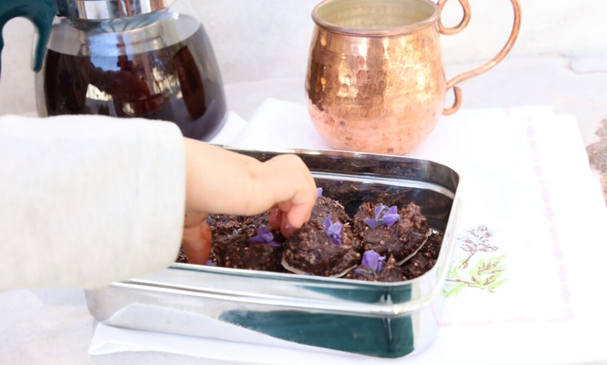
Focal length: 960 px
The breadth of the chocolate truffle mound at (321, 249) is about 36 millimeters.
The true length of the stainless steel tray, not its pixel size, is 182 millimeters.
Looking through the camera, the stainless steel tray is about 466 millimeters away.
